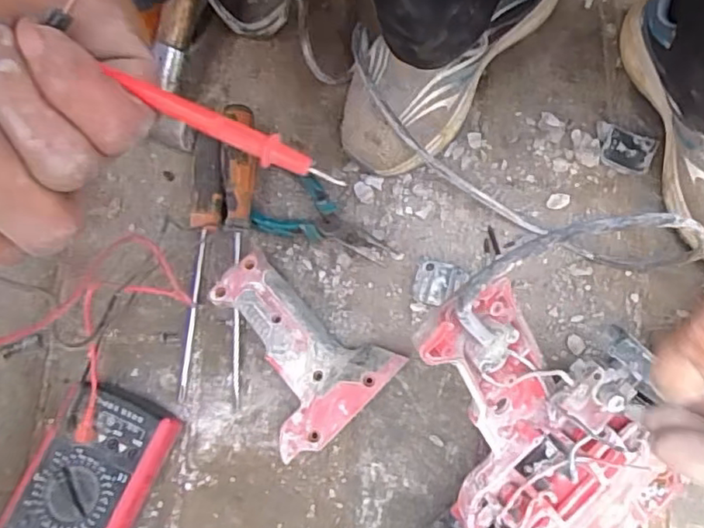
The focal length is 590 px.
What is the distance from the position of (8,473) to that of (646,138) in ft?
2.031

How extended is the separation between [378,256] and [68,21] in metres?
0.332

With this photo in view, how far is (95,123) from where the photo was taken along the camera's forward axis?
0.204m

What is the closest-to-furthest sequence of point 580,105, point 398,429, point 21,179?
point 21,179 < point 398,429 < point 580,105

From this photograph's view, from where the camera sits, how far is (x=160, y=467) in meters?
0.496

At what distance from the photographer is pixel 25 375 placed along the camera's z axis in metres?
0.552

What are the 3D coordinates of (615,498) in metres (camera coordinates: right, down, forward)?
(0.163, 0.145, 0.338)

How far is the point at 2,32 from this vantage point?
20.8 centimetres

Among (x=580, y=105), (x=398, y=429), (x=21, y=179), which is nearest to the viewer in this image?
(x=21, y=179)

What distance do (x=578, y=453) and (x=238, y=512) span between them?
0.279 meters

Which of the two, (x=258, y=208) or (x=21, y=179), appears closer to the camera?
(x=21, y=179)

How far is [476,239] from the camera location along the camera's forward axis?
1.671 feet

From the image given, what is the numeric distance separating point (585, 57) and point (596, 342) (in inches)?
10.99

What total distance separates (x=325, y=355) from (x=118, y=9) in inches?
12.18

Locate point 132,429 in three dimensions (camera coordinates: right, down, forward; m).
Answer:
(-0.165, 0.129, 0.480)

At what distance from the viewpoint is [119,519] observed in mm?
470

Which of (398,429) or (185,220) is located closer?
(398,429)

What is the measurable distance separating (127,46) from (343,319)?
0.319 m

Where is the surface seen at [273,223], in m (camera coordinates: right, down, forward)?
(-0.063, -0.034, 0.528)

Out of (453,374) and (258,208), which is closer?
(453,374)

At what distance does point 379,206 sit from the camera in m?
0.532

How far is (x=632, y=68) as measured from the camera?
0.520m

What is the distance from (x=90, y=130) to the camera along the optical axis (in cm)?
20.5
